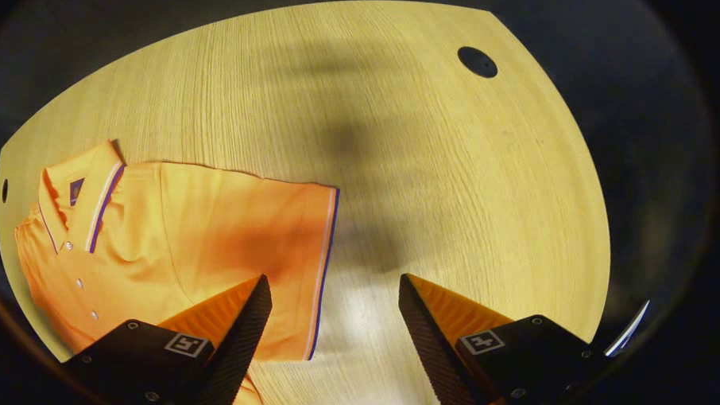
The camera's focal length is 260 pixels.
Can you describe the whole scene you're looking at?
I'm looking down at a pale wood-grain table with an orange collared shirt lying on its left side. My two gripper fingers, black with orange parts, reach in from the bottom of the view. The area around the table is dark.
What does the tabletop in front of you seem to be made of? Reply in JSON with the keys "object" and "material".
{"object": "tabletop", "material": "wood or wood-effect laminate"}
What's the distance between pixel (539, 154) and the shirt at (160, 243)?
363 mm
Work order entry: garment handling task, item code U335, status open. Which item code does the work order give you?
Item code U335
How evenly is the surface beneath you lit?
Unevenly, with soft dark shadows across the middle and a bright patch lower down.
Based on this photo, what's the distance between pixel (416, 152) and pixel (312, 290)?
140 mm
